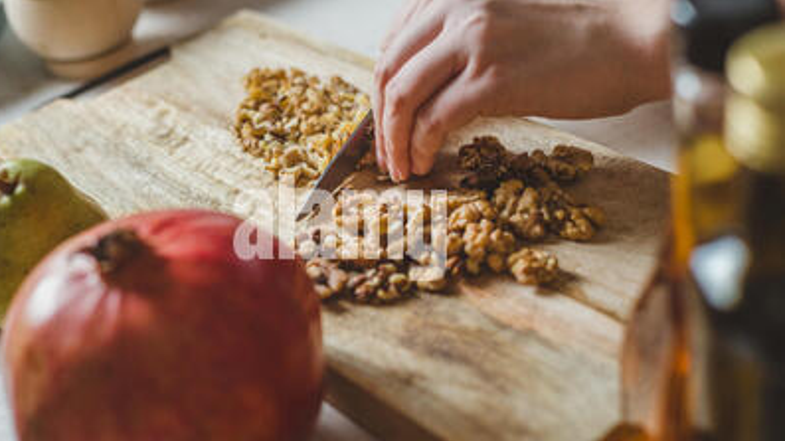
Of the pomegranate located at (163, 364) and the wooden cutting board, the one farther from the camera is the wooden cutting board.
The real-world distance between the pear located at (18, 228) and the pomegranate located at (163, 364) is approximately 13 centimeters.
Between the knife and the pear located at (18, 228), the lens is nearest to the pear.
